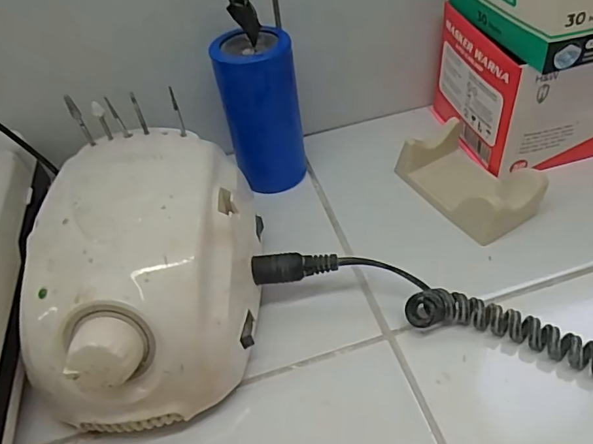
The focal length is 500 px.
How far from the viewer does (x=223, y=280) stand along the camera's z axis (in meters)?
0.237

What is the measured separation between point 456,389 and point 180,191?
16.6 centimetres

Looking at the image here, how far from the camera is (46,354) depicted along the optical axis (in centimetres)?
22.0

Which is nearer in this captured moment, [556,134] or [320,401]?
[320,401]

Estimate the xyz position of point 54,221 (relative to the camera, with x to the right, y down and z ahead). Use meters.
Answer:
(-0.113, 0.000, 0.238)

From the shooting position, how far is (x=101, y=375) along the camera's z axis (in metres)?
0.205

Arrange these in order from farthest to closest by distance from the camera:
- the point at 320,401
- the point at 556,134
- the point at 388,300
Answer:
1. the point at 556,134
2. the point at 388,300
3. the point at 320,401

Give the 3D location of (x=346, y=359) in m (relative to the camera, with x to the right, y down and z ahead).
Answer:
(0.026, 0.072, 0.261)

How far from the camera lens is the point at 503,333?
0.256 meters

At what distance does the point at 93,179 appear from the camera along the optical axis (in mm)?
252

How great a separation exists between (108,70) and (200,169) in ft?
0.606

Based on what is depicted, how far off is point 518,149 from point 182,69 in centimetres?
28.4

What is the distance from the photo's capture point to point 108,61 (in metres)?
0.390

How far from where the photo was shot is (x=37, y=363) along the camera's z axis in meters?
0.224

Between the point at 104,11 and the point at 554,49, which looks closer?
the point at 554,49

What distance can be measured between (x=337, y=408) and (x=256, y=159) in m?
0.172

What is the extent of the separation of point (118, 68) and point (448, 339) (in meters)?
0.316

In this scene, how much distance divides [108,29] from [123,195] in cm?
20.3

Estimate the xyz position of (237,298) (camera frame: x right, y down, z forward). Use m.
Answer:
(-0.029, 0.037, 0.246)

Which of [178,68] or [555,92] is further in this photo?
[178,68]

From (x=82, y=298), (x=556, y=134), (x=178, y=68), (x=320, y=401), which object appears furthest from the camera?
(x=178, y=68)

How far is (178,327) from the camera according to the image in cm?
21.9

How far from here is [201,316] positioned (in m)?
0.224
